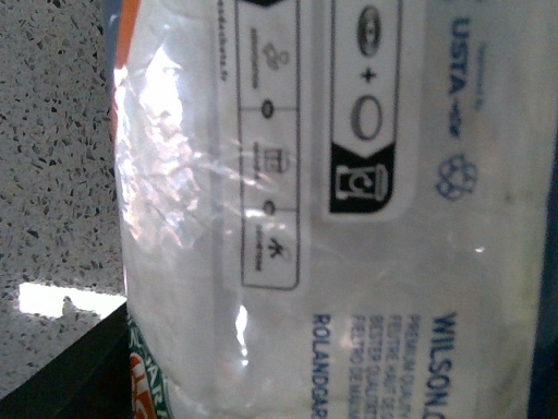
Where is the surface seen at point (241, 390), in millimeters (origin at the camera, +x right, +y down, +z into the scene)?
(-6, 27, 65)

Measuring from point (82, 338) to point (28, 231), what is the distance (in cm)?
8.6

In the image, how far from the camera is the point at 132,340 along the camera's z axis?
0.240ft

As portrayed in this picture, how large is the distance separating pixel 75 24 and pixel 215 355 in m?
0.11

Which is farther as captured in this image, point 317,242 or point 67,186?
point 67,186

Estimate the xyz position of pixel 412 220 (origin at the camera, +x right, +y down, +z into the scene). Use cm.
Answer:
(1.8, 0.2, 5.8)

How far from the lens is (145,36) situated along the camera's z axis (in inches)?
2.64

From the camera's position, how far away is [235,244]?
61 mm

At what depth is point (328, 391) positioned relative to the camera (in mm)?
63

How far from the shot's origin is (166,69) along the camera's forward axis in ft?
0.22

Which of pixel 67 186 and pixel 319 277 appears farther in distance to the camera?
pixel 67 186

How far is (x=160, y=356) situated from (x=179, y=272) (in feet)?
0.05

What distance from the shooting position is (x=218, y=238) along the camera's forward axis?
62 millimetres

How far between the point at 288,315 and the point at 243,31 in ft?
0.13

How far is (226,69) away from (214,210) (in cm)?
2.1

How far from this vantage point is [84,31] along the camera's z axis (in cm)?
12.6

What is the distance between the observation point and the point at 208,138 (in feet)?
0.20

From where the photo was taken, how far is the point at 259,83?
0.202 ft

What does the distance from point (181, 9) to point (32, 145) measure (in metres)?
0.10

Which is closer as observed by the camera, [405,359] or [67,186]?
[405,359]

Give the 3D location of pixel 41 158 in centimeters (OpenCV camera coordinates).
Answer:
(-7.6, -1.6, 13.8)
